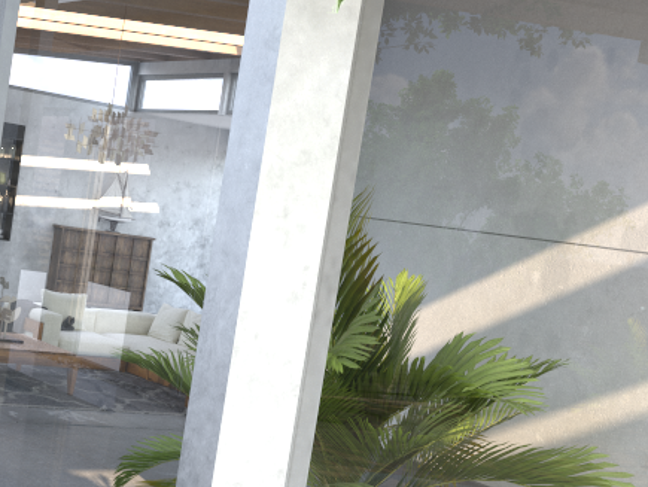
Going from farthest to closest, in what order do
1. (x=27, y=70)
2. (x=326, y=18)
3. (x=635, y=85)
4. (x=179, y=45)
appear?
(x=27, y=70), (x=635, y=85), (x=179, y=45), (x=326, y=18)

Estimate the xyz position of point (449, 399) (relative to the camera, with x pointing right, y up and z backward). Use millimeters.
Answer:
(322, -408, -3484)

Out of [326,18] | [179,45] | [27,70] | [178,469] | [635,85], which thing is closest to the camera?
[326,18]

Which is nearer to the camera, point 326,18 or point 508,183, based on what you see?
point 326,18

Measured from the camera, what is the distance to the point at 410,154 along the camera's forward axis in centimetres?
332

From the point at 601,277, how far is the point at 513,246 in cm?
35

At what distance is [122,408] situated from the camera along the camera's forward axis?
3.54m

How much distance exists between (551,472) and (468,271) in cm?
68

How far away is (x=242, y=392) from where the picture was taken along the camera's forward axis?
302 cm

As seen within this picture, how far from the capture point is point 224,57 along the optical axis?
132 inches

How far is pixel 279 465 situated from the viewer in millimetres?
3104

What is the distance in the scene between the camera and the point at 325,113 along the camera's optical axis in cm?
308

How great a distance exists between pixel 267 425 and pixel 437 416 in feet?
1.89

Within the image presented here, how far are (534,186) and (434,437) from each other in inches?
27.9

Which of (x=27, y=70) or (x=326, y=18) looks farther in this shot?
(x=27, y=70)

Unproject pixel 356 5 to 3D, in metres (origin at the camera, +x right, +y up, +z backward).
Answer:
(0.07, 0.54, -3.10)

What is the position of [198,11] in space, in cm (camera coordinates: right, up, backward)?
(-33, 60, -346)

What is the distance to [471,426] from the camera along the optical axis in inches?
139

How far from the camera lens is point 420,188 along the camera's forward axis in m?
3.35

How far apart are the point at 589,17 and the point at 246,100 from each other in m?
1.07

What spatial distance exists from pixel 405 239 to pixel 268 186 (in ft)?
1.58

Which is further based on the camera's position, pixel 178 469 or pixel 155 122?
pixel 155 122

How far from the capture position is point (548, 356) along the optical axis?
12.1 feet
